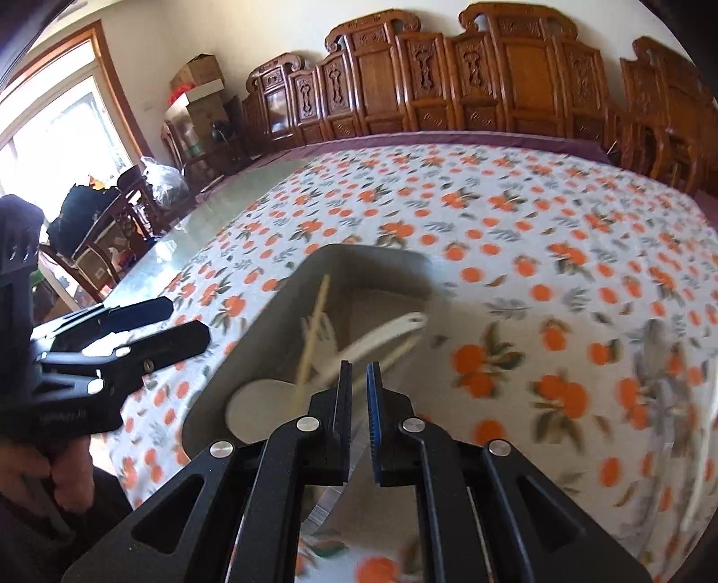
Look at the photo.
1. delta depth the point at x=413, y=275 vs the point at x=241, y=417? Give it in mm. Reply in plain English.
The point at x=413, y=275 is farther from the camera than the point at x=241, y=417 by 48mm.
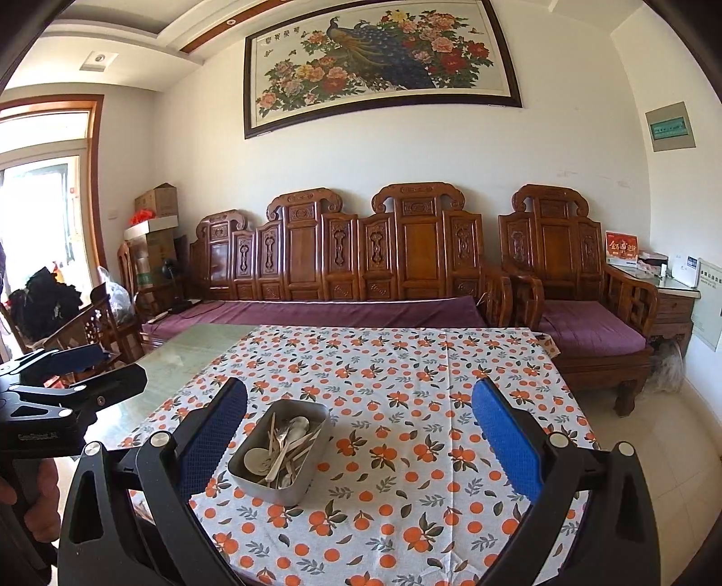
2. delta depth the point at x=520, y=272 vs the point at x=528, y=282? Give it in mm. Reply in plain English.
The point at x=520, y=272 is farther from the camera than the point at x=528, y=282 by 140mm.
